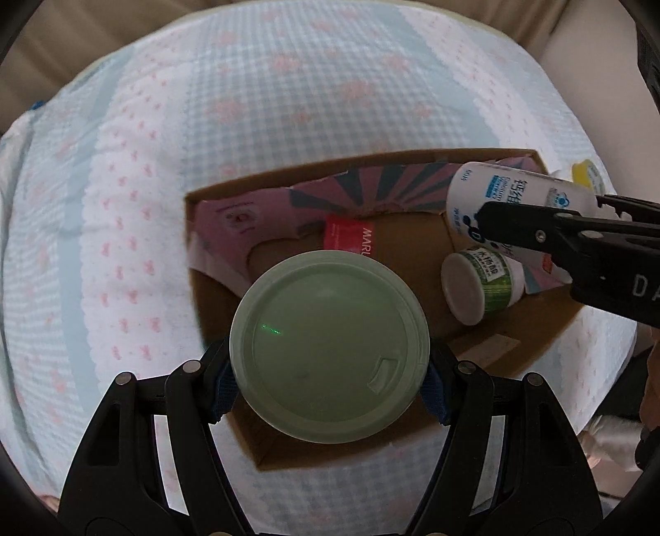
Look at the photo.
Prompt: Estimate how far the pale green jar at <328, 347> lies from point <188, 305> in the physical scene. In centimetres, please. Answer in JSON.
Response: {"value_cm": 19.2}

Prompt: Give me the range from the camera to the pale green jar at <328, 347>. In centimetres, please. Answer in JSON.
Response: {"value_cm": 7.3}

Prompt: Point <338, 236> closer than 12 cm to the lens? Answer in JSON.
Response: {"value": false}

Prompt: What distance separates point <281, 278> from the camera in centimetres? Answer in JSON.
Response: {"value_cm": 7.7}

Prompt: Depth ordering question: point <456, 249> in front of point <519, 281> relative to the camera? Answer in JSON.
Response: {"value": false}

Prompt: Let me know the depth of point <188, 305>. In centimetres, please. Answer in JSON.
Response: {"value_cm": 20.9}

